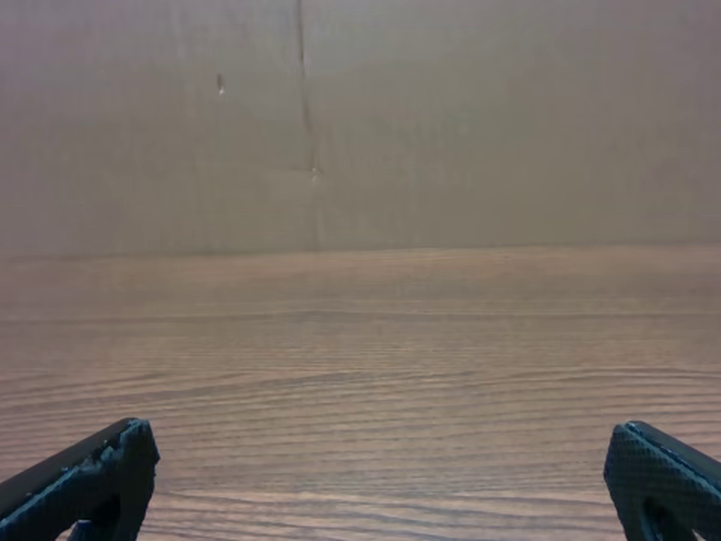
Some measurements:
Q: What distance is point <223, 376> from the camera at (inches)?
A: 16.5in, roughly.
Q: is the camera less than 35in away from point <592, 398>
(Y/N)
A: Y
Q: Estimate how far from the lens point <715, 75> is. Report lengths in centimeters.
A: 52.6cm or so.
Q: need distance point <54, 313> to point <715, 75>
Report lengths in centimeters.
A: The distance is about 77.8cm.
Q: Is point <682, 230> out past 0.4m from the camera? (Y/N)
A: Y
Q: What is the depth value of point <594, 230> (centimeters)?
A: Looks like 60.6cm.
